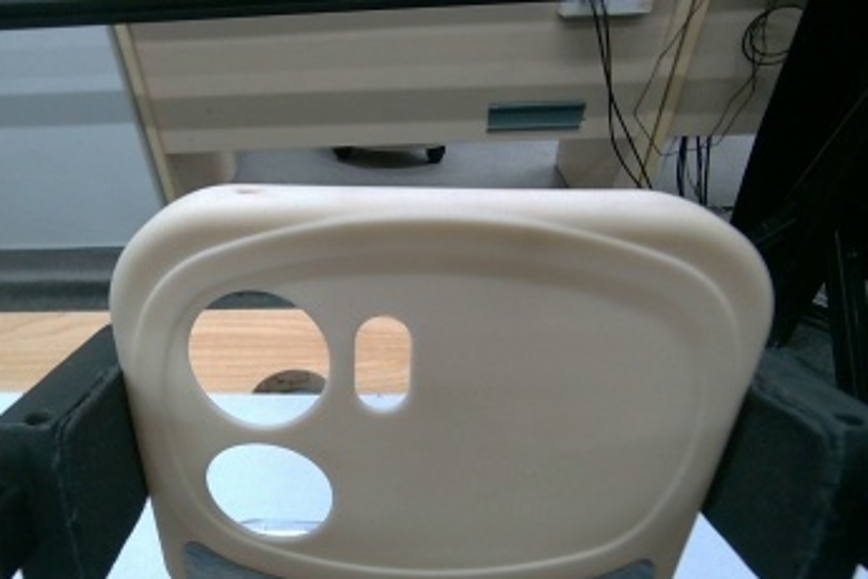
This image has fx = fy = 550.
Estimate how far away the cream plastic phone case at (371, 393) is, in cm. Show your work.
Physical span ≈ 8.1 cm
Edge pixels: (132, 393), (743, 393)
Apparent span = 743 − 132 = 611 px
Distance = focal length × physical span ÷ apparent span = 550 × 8.1 ÷ 611 = 7.3 cm
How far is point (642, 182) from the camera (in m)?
1.324
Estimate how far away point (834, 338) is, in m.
0.990
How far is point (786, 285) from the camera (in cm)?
105.4
